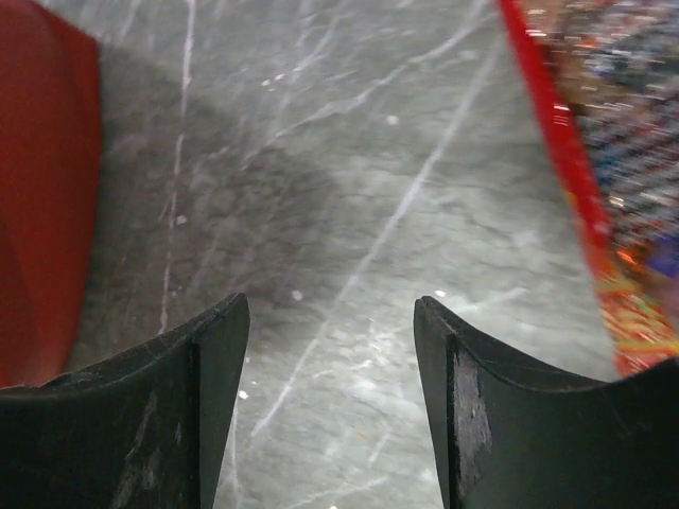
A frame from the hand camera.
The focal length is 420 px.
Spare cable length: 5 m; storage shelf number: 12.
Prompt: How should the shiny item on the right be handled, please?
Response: Grip it gently by its edge so that it doesn't get crushed or torn.

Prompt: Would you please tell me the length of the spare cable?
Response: 5 m

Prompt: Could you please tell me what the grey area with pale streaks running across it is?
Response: A marble-patterned surface

Prompt: Please report the distance between the lens and point [203, 112]. Use centimetres.
Response: ~30.1 cm

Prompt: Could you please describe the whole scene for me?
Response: Two black gripper fingers reach in from the bottom of the view over a grey, marble-patterned surface with pale veins. A plain red object is partly visible on the left, and a shiny, multicoloured item with a red border is partly visible on the right.

Prompt: In this picture, how far from the camera is the point at [42, 191] (centimetres)?
Response: ~27.3 cm

Prompt: Say whether the red packet at [615, 159] sits closer to the lens than point [136, 384] does. (yes/no)
Response: No

